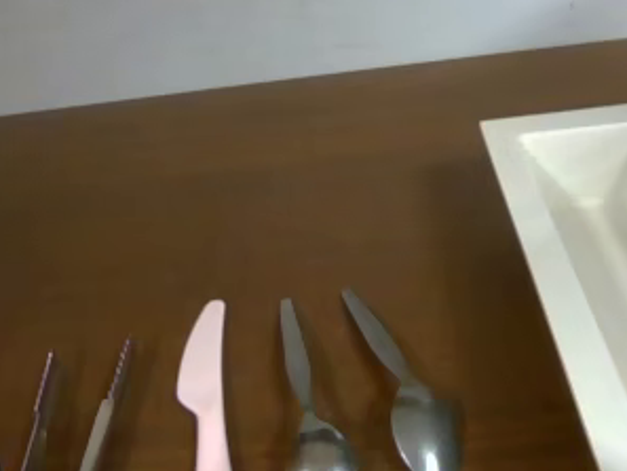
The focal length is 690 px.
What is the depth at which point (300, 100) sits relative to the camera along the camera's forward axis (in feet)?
1.903

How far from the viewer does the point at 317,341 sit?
345 millimetres

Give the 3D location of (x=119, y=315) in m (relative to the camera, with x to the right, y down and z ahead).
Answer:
(-0.108, 0.045, 0.387)

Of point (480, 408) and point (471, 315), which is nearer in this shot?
point (480, 408)

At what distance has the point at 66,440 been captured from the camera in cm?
32.0

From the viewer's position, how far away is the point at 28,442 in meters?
0.323

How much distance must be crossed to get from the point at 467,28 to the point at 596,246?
0.950 ft

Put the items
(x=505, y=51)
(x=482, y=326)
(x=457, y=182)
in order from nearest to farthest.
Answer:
(x=482, y=326), (x=457, y=182), (x=505, y=51)

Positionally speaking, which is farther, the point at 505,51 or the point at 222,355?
the point at 505,51

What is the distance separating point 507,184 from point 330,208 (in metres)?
0.130

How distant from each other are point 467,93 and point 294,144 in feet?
0.473

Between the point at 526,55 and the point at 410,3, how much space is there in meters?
0.109

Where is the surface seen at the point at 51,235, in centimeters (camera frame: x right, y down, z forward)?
(-17.7, 0.0, 46.9)

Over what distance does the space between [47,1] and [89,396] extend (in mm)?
396

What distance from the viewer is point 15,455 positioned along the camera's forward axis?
1.040 feet

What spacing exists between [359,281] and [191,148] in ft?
0.729

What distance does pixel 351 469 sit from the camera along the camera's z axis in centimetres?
27.0

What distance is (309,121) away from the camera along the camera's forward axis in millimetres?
544

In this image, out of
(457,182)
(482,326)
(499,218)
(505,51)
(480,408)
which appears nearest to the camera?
(480,408)

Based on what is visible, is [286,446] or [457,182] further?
[457,182]

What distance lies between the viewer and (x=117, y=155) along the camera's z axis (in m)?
0.548

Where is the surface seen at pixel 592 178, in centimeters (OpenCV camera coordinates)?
(15.9, -3.2, 38.5)

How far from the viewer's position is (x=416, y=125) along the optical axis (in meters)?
0.510
